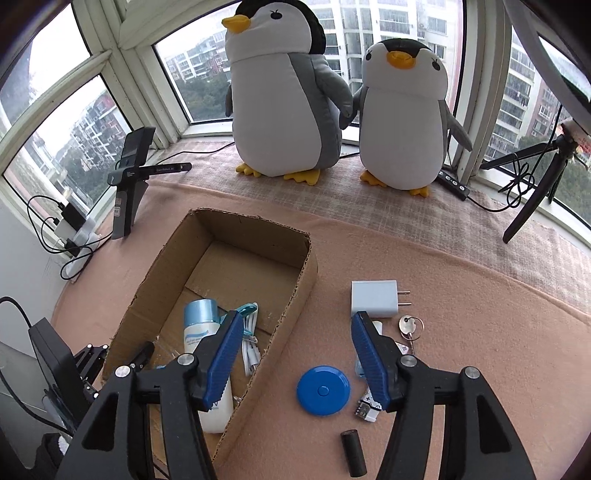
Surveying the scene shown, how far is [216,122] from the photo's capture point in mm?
511

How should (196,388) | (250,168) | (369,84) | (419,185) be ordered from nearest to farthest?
(196,388)
(369,84)
(419,185)
(250,168)

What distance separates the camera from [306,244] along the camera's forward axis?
0.666ft

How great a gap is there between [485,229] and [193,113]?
2.416 ft

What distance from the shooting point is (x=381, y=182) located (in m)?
0.298

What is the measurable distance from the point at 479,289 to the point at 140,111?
2.562 ft

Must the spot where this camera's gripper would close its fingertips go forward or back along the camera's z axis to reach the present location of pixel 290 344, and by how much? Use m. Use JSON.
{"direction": "forward", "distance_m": 0.080}

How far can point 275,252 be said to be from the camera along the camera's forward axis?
0.244 metres

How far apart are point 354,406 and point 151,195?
50.0 cm

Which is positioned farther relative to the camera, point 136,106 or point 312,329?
point 136,106

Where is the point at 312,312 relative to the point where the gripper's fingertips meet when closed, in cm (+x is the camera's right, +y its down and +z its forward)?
(1.5, 2.6, 9.5)

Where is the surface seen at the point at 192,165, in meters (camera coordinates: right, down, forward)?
(-0.220, -0.181, 0.423)

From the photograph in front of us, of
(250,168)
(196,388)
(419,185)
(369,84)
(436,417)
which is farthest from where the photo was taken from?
(250,168)

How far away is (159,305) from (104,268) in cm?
22.6

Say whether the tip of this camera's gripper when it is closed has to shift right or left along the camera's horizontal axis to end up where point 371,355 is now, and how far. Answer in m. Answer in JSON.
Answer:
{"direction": "right", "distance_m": 0.029}

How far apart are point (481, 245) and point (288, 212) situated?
0.873ft

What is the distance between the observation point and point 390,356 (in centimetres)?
7.6

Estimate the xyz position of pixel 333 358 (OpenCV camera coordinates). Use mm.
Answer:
(35, 102, 197)

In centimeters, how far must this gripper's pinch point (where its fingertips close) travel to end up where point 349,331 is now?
10.3

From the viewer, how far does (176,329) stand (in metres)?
0.236

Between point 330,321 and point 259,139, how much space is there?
0.252 metres

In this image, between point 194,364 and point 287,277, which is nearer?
point 194,364

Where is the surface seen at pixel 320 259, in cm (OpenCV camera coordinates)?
(2.7, 1.0, 25.4)

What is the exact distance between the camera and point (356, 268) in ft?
0.792

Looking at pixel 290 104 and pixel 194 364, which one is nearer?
pixel 194 364

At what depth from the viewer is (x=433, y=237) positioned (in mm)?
245

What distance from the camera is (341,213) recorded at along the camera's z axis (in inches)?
11.21
